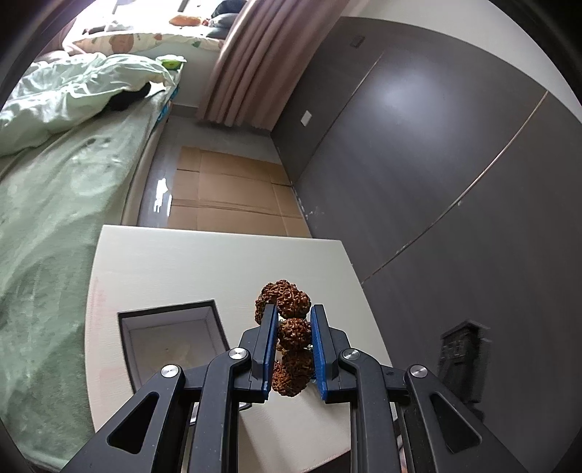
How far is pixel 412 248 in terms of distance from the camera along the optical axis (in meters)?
0.64

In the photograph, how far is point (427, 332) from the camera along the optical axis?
0.57 m

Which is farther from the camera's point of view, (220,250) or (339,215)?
(339,215)

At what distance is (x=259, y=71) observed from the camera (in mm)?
1062

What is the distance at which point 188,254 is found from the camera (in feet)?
0.93

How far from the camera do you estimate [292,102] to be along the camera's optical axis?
1326mm

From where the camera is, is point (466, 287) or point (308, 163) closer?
point (466, 287)

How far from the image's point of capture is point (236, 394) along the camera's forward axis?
0.213 feet

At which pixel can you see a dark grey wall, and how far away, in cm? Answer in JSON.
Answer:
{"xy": [437, 164], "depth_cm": 55.0}

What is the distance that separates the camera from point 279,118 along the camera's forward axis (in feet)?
4.81

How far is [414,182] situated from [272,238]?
543 mm

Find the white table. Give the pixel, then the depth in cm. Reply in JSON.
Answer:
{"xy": [175, 262], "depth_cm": 26.5}

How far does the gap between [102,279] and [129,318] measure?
0.302 feet

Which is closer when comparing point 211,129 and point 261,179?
point 261,179

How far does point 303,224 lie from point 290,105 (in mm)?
930

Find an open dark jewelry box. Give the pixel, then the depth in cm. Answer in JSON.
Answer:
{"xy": [171, 338], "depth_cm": 20.9}

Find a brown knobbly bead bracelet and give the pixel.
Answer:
[287, 316]

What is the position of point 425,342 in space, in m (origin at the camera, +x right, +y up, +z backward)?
(0.414, -0.279, -0.567)

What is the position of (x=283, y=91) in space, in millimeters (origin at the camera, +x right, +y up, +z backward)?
(-63, 1117, -1264)

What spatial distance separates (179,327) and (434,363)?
0.69 meters

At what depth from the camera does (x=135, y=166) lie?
43.5cm
